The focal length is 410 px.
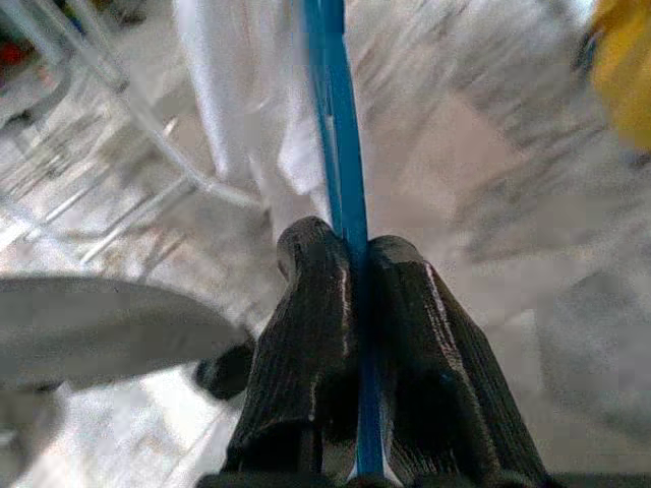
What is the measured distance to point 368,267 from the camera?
0.269 ft

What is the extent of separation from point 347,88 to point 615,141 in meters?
1.087

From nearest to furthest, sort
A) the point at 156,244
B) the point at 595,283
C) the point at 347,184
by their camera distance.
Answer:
the point at 347,184
the point at 595,283
the point at 156,244

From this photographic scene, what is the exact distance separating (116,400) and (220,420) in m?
0.266

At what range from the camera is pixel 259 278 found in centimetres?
98.6

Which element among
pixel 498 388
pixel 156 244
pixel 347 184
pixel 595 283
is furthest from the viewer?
pixel 156 244

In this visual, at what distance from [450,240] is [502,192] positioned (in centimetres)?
17.1

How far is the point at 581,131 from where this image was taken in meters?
0.967

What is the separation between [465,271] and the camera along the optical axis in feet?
2.876

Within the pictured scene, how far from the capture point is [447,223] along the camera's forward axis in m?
0.937

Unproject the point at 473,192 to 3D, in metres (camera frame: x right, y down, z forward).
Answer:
(0.348, -0.111, 0.959)

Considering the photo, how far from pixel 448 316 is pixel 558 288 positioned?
2.930 ft

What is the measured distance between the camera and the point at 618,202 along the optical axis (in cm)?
86.9

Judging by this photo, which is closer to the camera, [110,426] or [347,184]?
[347,184]

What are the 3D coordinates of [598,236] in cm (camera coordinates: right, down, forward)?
(56.9, -0.8, 85.1)

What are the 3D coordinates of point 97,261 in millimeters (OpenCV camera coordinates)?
(-633, 60, 1159)

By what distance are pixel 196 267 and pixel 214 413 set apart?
1.202 ft

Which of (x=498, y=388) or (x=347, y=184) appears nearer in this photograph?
(x=498, y=388)

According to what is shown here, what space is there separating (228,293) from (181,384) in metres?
0.223

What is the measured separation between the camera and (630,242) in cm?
83.5

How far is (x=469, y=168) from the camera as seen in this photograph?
99.7 cm

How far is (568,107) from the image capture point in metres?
1.012

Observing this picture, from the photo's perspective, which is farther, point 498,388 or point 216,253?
point 216,253
